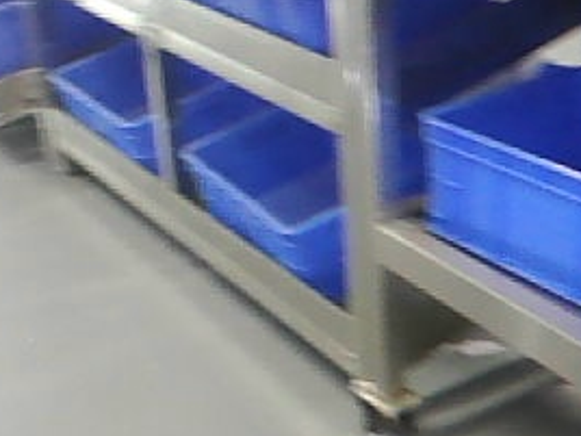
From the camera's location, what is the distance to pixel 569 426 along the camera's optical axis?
1657 mm

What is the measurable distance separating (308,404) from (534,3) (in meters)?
0.73

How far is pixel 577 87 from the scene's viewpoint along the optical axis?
1529 mm

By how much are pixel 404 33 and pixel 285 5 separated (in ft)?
0.69

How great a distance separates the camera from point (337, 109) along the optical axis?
1484 mm

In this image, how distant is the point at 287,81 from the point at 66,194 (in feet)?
3.79

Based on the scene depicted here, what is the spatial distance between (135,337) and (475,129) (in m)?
0.83

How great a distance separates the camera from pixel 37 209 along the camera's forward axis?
2524 millimetres

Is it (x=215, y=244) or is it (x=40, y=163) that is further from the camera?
(x=40, y=163)

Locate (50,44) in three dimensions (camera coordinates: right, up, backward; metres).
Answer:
(-0.554, 0.403, -2.590)

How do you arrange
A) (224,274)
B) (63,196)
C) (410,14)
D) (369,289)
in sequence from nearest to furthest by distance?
(410,14) → (369,289) → (224,274) → (63,196)

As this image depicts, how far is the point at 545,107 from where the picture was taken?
59.31 inches

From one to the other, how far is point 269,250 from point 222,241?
0.19 meters

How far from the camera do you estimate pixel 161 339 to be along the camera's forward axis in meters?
1.97

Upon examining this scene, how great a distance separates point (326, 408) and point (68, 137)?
1131mm

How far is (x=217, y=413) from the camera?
174.6 cm

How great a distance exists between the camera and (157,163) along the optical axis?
7.236 ft

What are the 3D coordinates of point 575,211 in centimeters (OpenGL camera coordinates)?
(32.1, 0.8, -119.0)

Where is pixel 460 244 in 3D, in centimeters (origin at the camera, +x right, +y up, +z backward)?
(22.4, -3.4, -140.1)

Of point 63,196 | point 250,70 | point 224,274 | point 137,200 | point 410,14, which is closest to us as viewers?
point 410,14

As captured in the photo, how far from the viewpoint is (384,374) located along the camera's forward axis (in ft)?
5.15

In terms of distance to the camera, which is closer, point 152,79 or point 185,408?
point 185,408

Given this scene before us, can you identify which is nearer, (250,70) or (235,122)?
(250,70)
